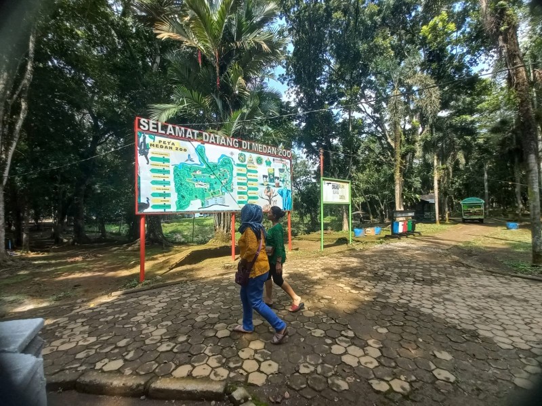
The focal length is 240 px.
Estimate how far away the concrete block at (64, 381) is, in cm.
220.1
